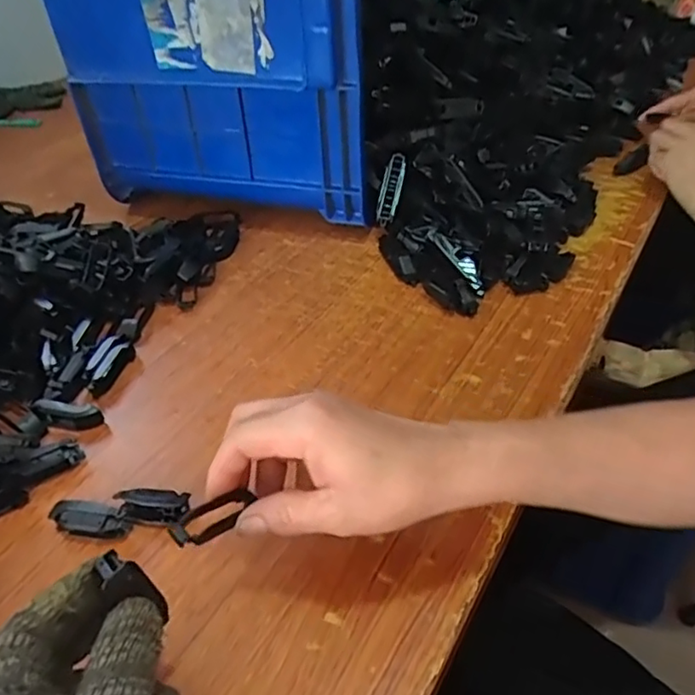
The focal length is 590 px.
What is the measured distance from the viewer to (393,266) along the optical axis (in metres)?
0.58

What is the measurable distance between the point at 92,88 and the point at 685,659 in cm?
105.3

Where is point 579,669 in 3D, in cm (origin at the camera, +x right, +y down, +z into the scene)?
(20.2, 28.0, 51.0)

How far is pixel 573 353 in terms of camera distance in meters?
0.48

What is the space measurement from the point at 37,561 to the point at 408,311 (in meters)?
0.34

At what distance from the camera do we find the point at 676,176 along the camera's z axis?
630 millimetres

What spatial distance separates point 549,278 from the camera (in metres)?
0.56

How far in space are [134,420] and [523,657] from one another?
15.49 inches

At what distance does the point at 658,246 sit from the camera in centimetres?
89.7

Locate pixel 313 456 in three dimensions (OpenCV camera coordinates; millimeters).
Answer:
(-17, 56, 305)

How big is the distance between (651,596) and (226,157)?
0.87 meters

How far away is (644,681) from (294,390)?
0.38 meters

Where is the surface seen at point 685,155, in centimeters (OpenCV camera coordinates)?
(35.4, -20.1, 61.7)

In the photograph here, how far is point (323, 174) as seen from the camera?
597mm

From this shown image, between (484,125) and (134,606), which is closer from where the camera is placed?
(134,606)

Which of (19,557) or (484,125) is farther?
(484,125)

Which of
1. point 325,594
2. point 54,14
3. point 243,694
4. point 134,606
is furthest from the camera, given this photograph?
point 54,14

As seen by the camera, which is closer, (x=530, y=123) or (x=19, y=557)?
(x=19, y=557)

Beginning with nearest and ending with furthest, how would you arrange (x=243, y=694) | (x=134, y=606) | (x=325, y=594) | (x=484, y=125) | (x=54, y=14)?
(x=134, y=606)
(x=243, y=694)
(x=325, y=594)
(x=54, y=14)
(x=484, y=125)

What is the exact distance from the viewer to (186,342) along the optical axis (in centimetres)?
52.1

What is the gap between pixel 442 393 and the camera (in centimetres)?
46.2

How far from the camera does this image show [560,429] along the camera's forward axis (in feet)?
1.09

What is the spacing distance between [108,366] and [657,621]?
2.853 ft
